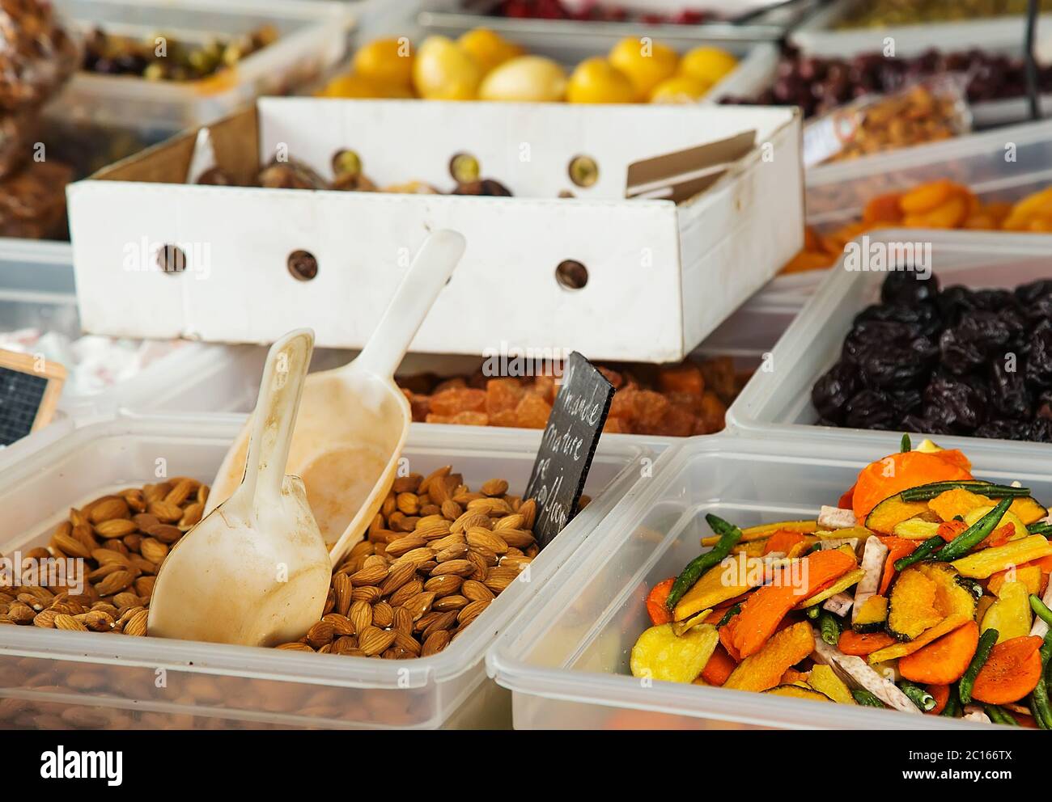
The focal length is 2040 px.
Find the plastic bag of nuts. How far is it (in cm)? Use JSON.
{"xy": [890, 120], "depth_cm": 182.1}
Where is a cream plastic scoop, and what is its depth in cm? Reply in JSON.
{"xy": [358, 411], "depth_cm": 122.3}
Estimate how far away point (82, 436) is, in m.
1.27
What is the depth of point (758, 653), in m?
1.05
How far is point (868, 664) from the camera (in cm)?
103.7
